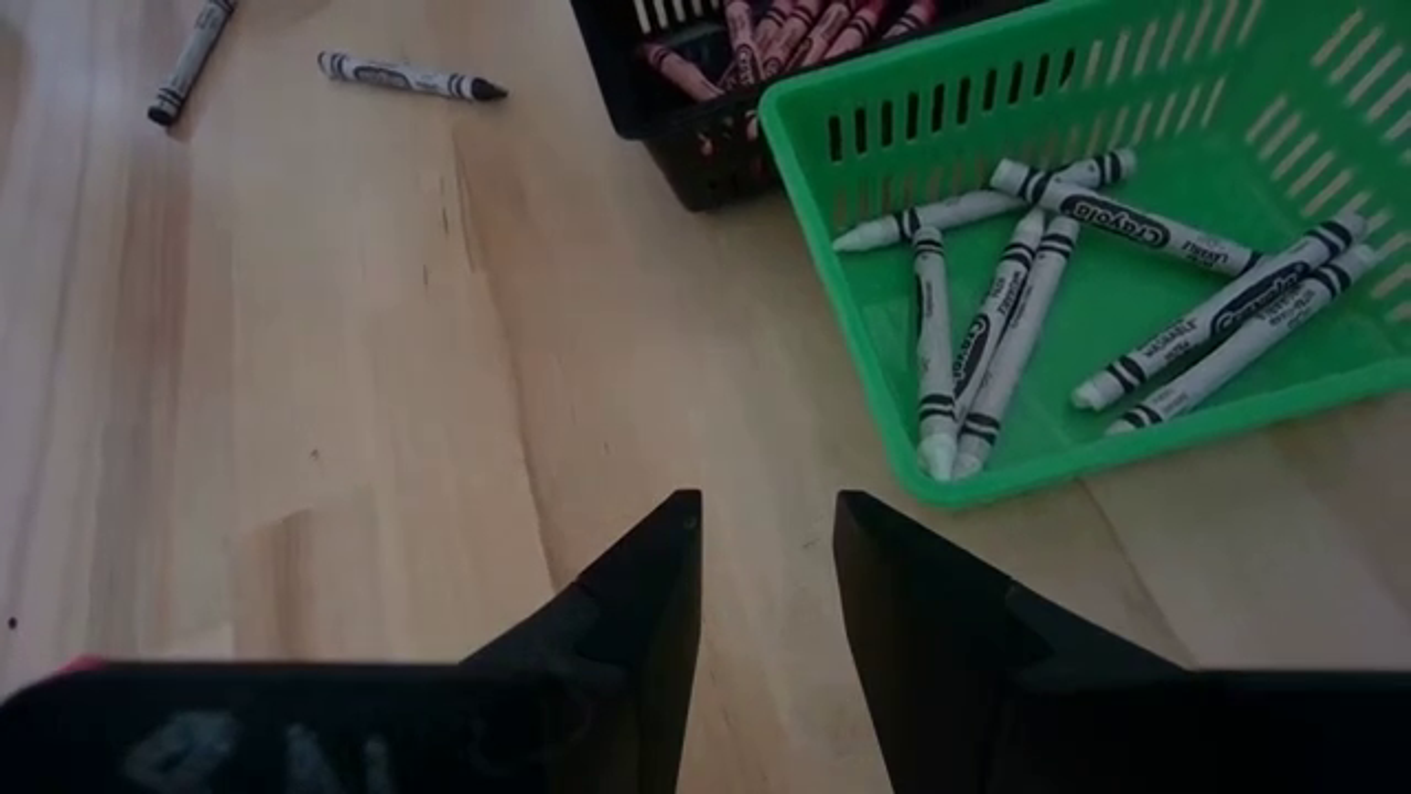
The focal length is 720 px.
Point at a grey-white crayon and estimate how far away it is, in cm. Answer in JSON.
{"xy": [1021, 179], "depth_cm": 20.3}
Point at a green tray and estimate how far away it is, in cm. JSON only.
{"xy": [1251, 89], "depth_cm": 19.9}
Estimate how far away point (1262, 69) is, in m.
0.194
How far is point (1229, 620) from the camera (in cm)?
16.2
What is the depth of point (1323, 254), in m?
0.178
